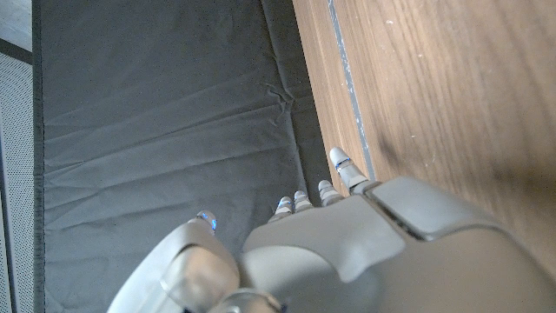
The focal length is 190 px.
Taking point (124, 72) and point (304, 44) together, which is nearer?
point (304, 44)

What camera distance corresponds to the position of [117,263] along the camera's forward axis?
0.53 meters

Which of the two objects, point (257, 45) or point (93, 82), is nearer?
point (257, 45)

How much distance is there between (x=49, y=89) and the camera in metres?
0.62

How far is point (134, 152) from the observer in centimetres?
56.2

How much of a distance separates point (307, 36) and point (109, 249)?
73.2cm

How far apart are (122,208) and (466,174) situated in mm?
706

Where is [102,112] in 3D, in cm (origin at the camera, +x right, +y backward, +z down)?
(-52.0, -58.8, -13.7)

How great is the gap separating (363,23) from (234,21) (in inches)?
19.43

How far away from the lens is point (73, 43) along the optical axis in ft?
2.05

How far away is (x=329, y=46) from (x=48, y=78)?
2.897 feet

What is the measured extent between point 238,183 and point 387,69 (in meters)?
0.42

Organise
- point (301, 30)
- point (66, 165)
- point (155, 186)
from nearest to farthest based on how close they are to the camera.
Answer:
point (301, 30) < point (155, 186) < point (66, 165)

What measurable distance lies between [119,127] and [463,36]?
0.73 metres

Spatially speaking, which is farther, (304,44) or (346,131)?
(304,44)

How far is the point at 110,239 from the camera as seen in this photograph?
0.54 m

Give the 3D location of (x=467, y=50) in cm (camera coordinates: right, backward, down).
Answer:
(9.6, -9.6, -5.0)

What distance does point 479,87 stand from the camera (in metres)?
0.09

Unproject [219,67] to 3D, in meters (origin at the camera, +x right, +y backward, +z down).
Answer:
(-0.156, -0.556, -0.249)

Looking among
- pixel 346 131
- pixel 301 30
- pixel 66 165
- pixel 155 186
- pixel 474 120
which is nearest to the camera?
pixel 474 120

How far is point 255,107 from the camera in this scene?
53.2 cm

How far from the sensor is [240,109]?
537 millimetres

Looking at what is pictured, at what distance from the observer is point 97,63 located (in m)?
0.61
